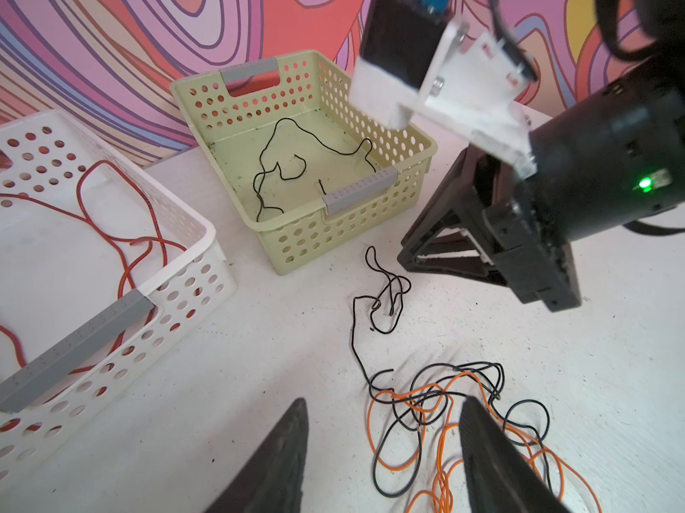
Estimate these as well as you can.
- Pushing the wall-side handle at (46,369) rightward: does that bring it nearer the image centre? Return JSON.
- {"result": "yes"}
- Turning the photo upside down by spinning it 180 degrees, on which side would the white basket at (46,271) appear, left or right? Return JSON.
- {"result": "right"}
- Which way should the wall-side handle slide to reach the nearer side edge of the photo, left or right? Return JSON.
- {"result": "left"}
